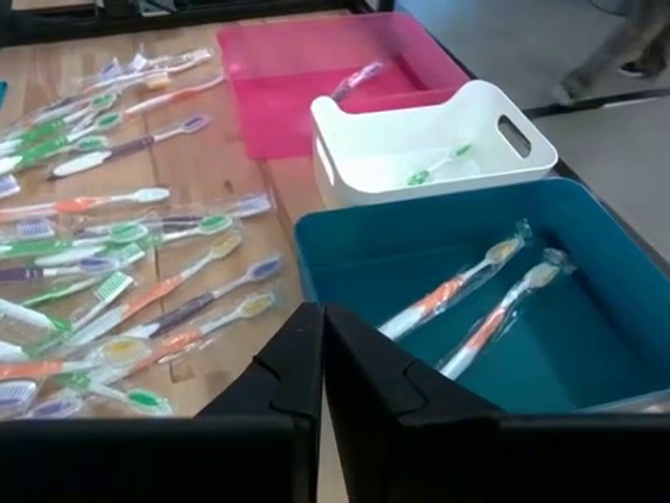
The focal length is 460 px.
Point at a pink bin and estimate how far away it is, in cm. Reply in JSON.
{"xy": [288, 60], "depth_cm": 60.0}
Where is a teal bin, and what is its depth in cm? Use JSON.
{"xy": [612, 341], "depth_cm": 36.1}
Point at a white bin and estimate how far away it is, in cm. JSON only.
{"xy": [378, 146], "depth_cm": 48.8}
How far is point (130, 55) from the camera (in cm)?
63.2
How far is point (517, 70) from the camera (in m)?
2.236
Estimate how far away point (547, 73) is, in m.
2.229
